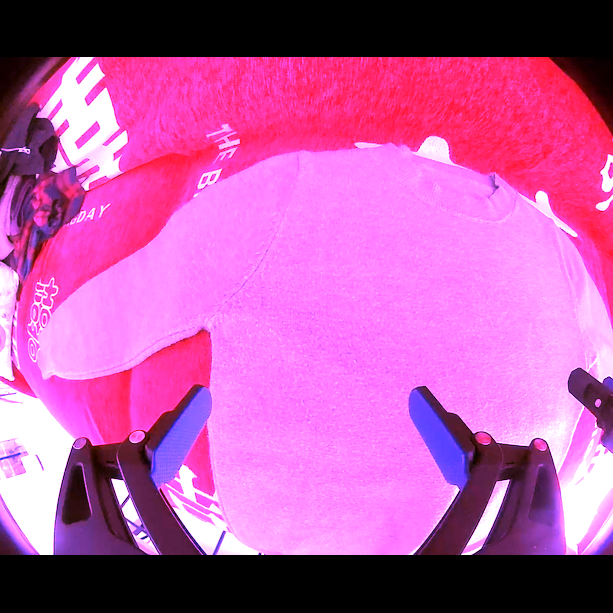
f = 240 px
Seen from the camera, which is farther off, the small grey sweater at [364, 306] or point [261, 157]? Point [261, 157].
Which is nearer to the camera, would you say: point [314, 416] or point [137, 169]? Point [314, 416].
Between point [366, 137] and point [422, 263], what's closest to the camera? Point [422, 263].
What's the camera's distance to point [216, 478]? 15.3 cm.
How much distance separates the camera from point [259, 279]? 16.8 cm.
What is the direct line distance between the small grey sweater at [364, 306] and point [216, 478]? 18.3 cm.
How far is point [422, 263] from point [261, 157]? 20.3 cm.
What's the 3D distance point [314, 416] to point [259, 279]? 10.4 cm.
